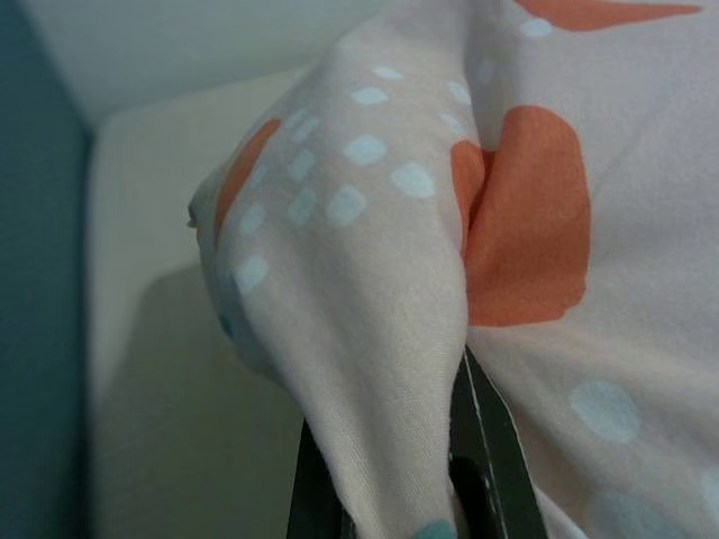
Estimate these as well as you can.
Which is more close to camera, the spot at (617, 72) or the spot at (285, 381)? spot at (285, 381)
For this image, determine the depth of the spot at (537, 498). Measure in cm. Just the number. 6.5
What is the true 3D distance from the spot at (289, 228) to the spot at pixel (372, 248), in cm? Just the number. 2.1
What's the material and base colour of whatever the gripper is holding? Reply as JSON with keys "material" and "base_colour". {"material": "fabric", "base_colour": "pale pink"}
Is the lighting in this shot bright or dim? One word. Dim
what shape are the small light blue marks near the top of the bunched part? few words Rounded, petal-like spots
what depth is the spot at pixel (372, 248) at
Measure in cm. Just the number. 7.6
